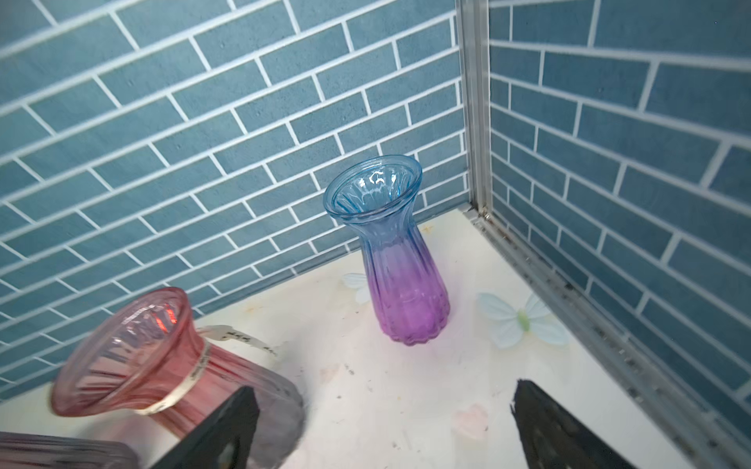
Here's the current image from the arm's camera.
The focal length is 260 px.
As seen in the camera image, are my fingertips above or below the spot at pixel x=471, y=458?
above
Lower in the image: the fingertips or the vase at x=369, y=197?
the fingertips
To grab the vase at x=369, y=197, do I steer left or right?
left
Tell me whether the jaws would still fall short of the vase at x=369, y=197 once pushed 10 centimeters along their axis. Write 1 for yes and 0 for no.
1
